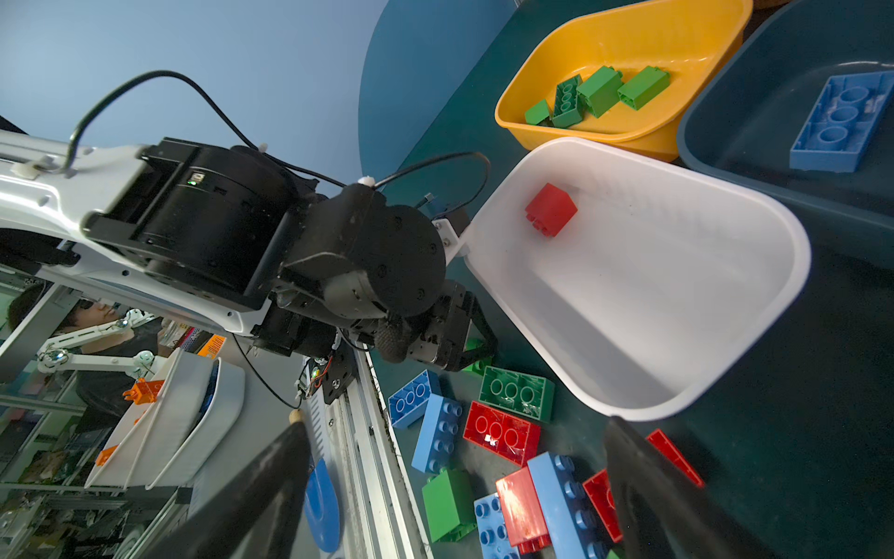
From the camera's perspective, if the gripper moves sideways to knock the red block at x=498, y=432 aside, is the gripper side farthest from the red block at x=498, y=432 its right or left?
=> Left.
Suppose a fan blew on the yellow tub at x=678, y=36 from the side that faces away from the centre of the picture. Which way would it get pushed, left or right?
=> Left.
